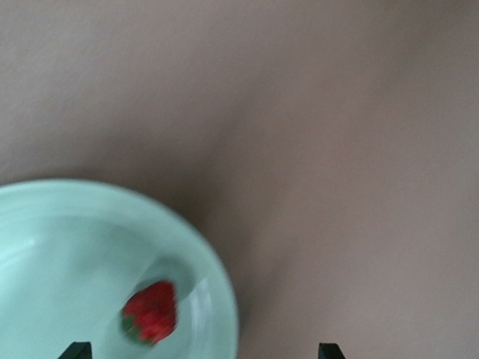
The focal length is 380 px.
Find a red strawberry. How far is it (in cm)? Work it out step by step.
Pixel: (150, 315)
Opposite edges: (124, 330), (175, 302)
Span in the image = √((175 - 124)² + (330 - 302)²) = 58 px
Actual span ≈ 3.2 cm
Distance = focal length × actual span / span in the image = 380 × 3.2 / 58 = 21.0 cm
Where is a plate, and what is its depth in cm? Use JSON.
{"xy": [27, 268], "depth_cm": 21.0}
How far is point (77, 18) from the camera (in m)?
0.201
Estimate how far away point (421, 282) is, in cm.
31.8
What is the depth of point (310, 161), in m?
0.263
